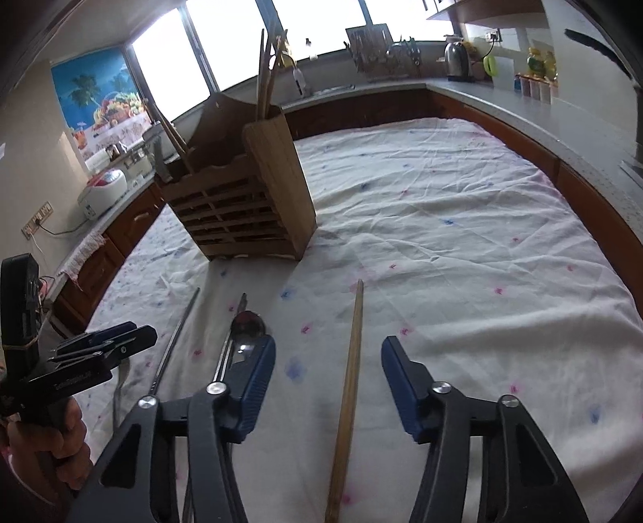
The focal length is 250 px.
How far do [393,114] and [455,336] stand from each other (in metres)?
1.203

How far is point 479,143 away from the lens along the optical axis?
0.334 metres

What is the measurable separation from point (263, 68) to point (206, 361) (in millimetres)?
266

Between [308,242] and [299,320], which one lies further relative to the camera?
[308,242]

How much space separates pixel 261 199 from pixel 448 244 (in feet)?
0.565

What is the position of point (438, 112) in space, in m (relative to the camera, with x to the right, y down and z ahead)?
(0.487, -0.709, 0.821)

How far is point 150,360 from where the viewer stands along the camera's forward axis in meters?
0.208

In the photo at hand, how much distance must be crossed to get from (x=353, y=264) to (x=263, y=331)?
0.099 m

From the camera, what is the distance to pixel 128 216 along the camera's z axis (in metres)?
0.889

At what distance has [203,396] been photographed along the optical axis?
2.74 inches

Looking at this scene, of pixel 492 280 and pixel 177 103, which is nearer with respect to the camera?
pixel 492 280

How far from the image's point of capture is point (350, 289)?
205 millimetres

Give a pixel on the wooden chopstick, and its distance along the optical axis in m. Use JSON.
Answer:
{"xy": [352, 350], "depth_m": 0.167}

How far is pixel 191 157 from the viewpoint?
0.186 meters

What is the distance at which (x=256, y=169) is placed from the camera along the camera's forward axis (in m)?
0.180

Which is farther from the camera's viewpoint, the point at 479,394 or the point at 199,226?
the point at 199,226

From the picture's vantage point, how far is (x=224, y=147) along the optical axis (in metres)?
0.215

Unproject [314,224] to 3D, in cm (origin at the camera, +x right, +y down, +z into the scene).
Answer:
(-1.3, -5.8, 27.4)
